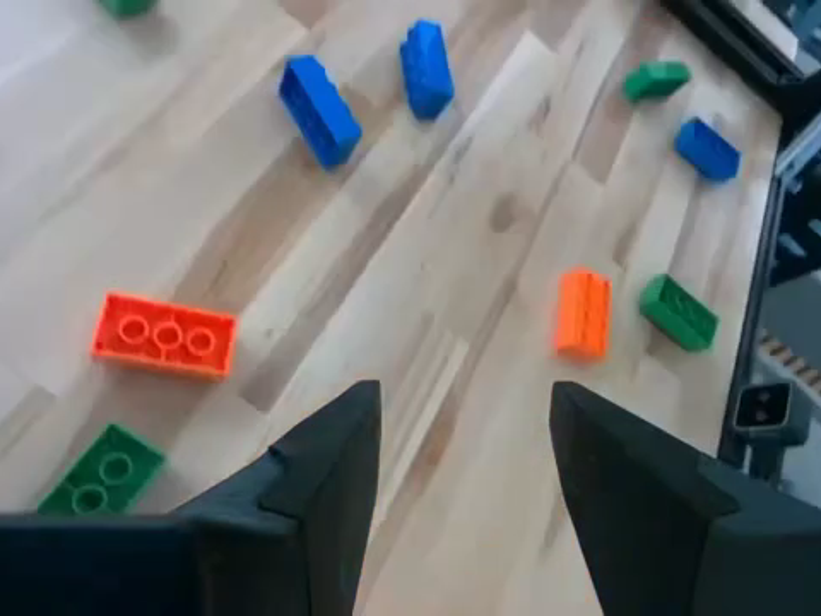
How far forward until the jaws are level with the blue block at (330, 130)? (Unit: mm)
271 mm.

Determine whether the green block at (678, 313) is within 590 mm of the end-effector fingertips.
Yes.

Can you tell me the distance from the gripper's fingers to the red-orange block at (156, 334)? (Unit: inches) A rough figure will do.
9 in.

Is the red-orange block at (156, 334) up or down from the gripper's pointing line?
Down.

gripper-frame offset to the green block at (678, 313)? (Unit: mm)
194 mm to the right, 98 mm down, 325 mm forward.

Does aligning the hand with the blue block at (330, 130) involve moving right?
No.

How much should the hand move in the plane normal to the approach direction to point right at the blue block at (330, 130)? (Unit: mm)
70 mm to the left, 44 mm up.

